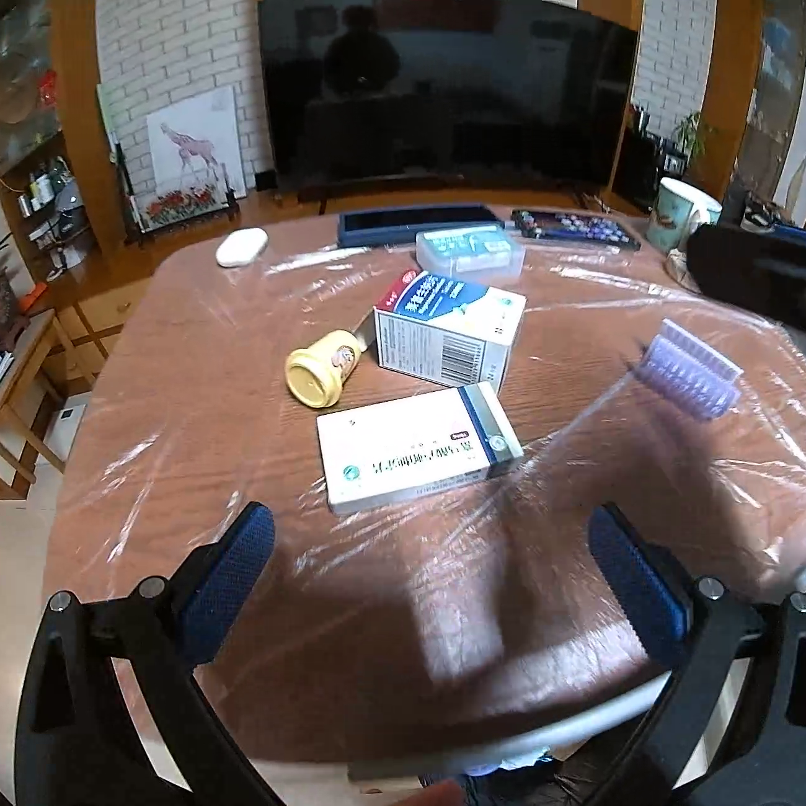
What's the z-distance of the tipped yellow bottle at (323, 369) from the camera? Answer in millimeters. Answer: About 187 mm.
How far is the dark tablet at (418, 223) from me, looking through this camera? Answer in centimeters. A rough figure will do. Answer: About 32 cm.
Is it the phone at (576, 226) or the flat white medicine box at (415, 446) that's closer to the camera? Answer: The flat white medicine box.
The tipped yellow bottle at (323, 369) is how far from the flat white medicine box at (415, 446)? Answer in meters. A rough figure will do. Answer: About 0.06 m.
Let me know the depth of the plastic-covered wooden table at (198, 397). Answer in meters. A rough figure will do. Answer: About 0.21 m.
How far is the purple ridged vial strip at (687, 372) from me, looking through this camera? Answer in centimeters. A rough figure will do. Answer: About 20 cm.
